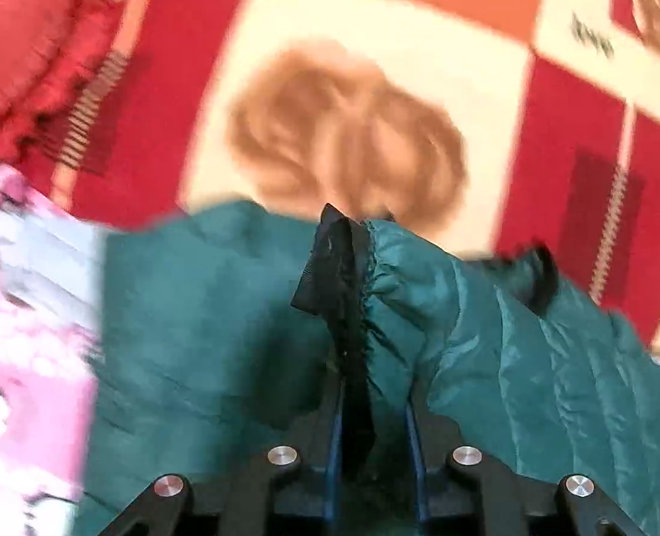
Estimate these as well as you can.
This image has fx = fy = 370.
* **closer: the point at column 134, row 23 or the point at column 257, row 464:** point at column 257, row 464
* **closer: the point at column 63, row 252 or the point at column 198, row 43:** point at column 63, row 252
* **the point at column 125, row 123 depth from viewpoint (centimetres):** 29
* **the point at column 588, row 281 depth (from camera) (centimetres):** 32
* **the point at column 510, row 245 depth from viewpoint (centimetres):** 31
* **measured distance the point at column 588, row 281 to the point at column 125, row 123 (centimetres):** 48
